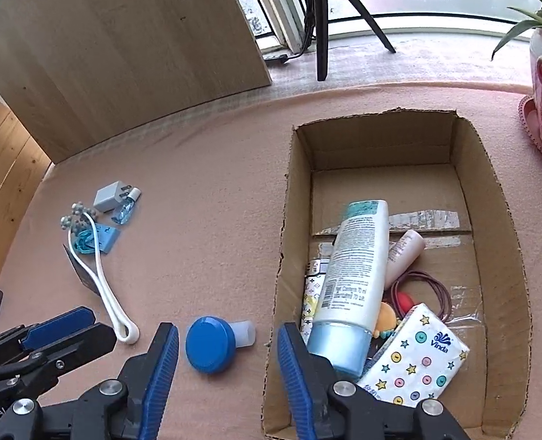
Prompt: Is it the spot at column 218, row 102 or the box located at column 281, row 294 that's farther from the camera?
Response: The spot at column 218, row 102.

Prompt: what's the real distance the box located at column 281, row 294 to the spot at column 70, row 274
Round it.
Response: About 34 centimetres.

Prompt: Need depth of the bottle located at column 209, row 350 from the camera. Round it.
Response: About 23 centimetres.

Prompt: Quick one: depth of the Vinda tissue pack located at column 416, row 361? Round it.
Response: About 16 centimetres.

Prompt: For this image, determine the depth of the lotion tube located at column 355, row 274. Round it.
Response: About 20 centimetres.

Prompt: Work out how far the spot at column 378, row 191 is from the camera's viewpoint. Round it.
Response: About 28 centimetres.

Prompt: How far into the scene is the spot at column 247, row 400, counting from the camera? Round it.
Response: About 22 centimetres.

